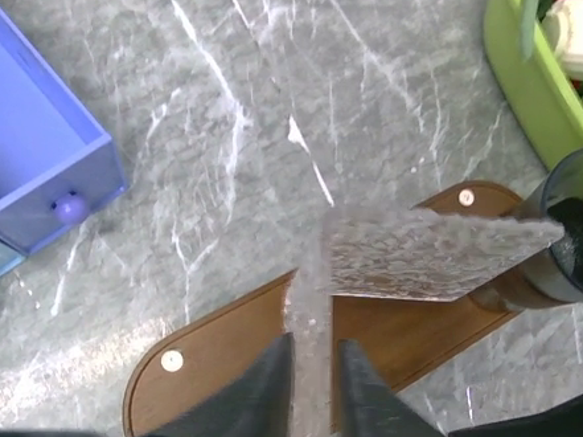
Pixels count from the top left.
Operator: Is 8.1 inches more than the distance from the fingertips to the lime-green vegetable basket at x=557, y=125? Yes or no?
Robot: no
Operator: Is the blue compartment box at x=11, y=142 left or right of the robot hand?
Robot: left
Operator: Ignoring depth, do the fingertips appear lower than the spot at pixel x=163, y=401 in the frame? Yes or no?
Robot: no
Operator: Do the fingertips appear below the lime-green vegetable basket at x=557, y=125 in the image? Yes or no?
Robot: yes
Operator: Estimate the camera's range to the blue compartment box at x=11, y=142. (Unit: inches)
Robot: 12.5 inches
